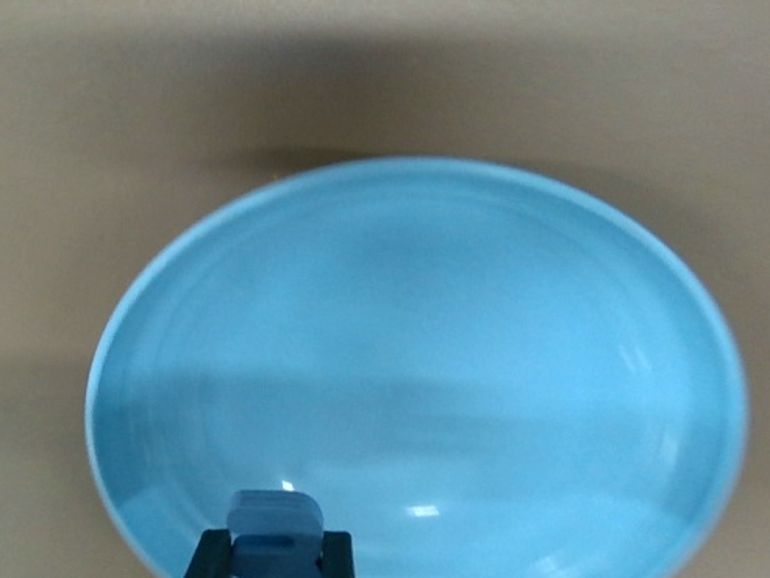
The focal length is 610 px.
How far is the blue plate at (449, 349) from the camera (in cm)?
17.9
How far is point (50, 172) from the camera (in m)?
0.174
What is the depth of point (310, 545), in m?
0.148
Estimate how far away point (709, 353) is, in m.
0.170
